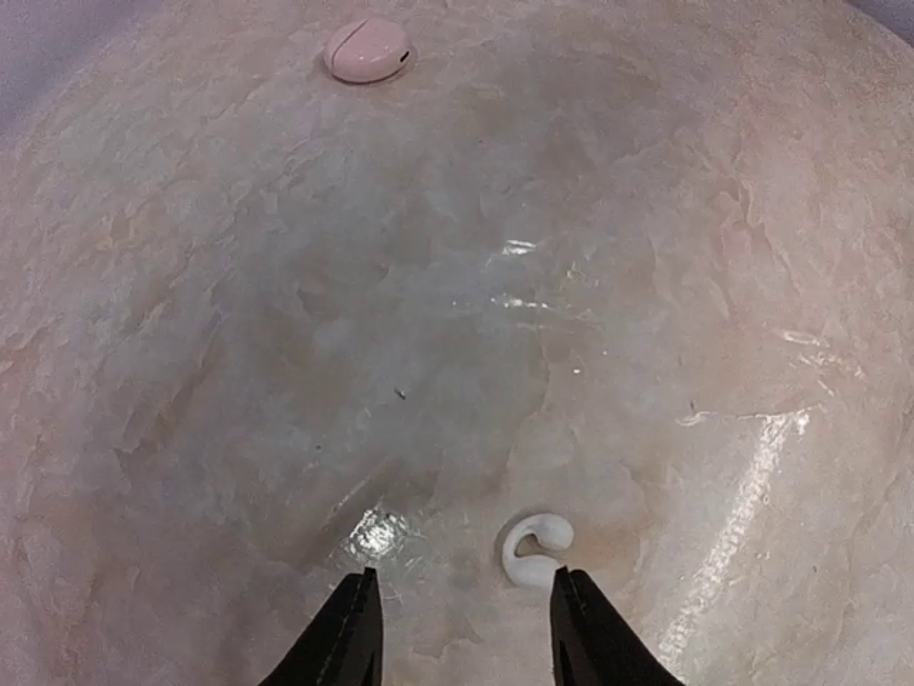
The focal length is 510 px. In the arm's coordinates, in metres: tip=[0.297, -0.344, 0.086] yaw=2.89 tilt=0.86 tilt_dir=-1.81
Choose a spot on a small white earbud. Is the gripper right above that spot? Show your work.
Small white earbud: pixel (531, 570)
Spot straight below the gripper: (467, 573)
Offset right in the picture ~ 0.023 m
Offset up in the picture ~ 0.001 m
Picture right, in the arm's axes = (cos(yaw), sin(yaw)) = (cos(2.89), sin(2.89)) = (-0.969, 0.249)
Picture up, in the arm's axes = (-sin(yaw), cos(yaw)) = (-0.249, -0.969)
Move = offset right * picture right + offset up * picture up = 0.023 * (-0.969, 0.249) + 0.001 * (-0.249, -0.969) = (-0.023, 0.005) m
New position = tip + move = (0.297, -0.344) + (-0.023, 0.005) = (0.274, -0.339) m
Length of the move = sqrt((-0.023)**2 + 0.005**2) = 0.024 m
Lined up (within 0.02 m)? 0.024 >= 0.02, so no
